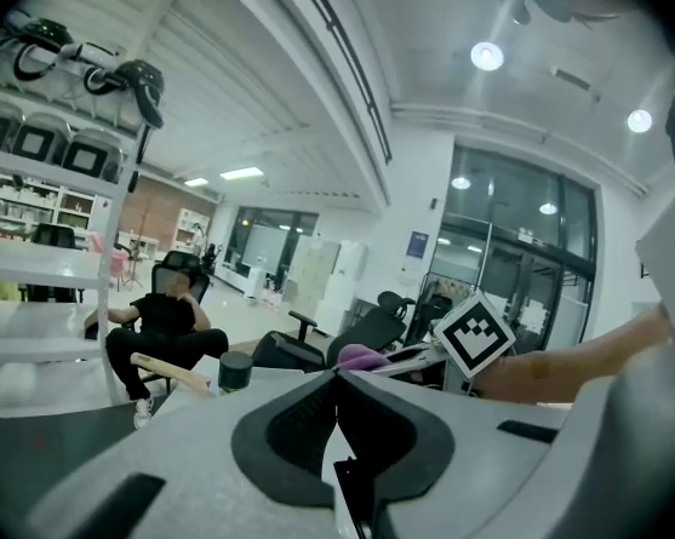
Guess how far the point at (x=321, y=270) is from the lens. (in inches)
128.9 inches
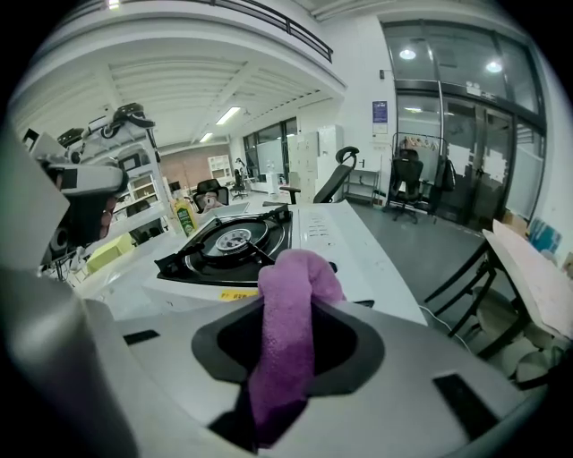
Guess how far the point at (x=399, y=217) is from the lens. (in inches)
81.0 inches
